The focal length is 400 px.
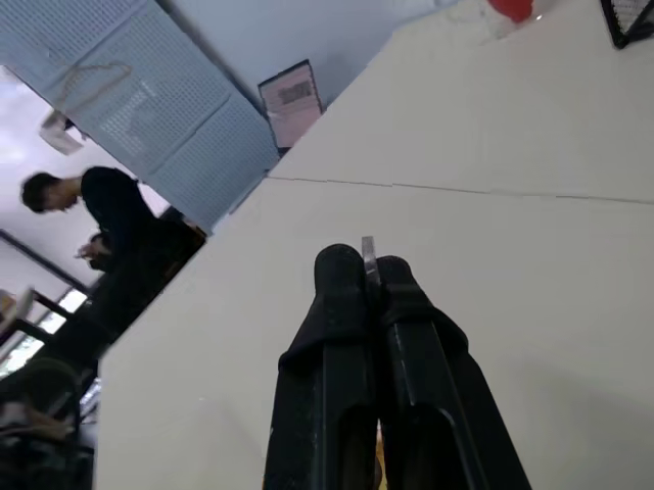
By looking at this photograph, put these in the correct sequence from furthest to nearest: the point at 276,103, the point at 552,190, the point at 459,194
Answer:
the point at 276,103
the point at 459,194
the point at 552,190

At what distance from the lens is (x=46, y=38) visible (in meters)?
1.132

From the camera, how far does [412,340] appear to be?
6.5 cm

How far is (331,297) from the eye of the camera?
76 millimetres

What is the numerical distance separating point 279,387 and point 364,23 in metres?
0.905

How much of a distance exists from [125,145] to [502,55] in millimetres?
1203

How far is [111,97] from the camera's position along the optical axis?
124.0 cm

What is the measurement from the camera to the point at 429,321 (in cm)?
7.0

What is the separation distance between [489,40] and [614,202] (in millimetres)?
337

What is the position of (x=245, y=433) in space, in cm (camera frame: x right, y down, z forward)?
(-5.3, 13.1, 27.9)

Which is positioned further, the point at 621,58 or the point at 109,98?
the point at 109,98

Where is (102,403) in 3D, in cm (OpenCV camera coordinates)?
(-26.8, 19.4, 48.7)

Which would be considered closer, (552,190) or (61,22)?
(552,190)

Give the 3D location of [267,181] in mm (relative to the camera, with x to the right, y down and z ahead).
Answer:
(-92, -107, 674)

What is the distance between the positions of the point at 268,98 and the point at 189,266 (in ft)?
2.186

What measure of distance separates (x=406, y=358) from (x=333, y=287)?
0.074 feet

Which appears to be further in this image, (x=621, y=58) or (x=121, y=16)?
(x=121, y=16)

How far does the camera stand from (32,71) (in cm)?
113.7

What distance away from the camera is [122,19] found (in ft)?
3.958

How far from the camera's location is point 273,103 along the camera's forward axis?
3.657ft

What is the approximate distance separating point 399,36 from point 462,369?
2.644 ft

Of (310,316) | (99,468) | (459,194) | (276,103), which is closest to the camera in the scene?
(310,316)

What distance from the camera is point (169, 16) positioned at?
128.1cm
